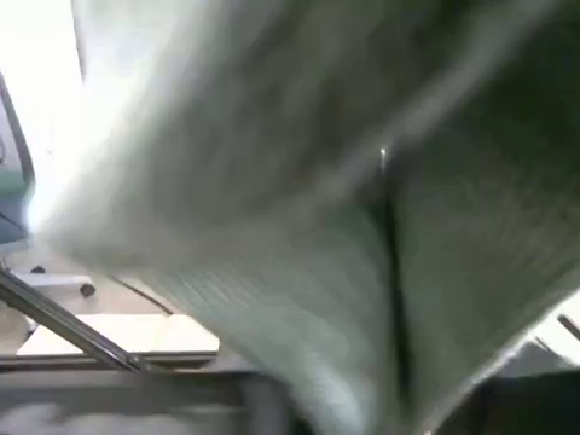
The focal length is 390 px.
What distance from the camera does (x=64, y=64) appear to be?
2960 mm

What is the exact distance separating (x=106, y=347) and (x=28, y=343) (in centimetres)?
19.1

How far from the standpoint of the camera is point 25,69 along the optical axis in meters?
2.779

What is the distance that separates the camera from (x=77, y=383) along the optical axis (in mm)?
36

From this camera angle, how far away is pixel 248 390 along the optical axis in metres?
0.035

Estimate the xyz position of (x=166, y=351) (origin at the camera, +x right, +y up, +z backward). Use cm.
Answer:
(-18.7, -20.4, -61.9)

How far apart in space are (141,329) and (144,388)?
70.1 cm

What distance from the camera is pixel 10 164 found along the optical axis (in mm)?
2004

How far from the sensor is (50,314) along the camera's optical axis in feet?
1.620

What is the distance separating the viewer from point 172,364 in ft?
1.934

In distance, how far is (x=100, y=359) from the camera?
525mm

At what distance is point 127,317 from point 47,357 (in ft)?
0.432

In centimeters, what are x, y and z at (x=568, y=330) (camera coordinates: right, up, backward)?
(150.1, -61.2, -194.7)
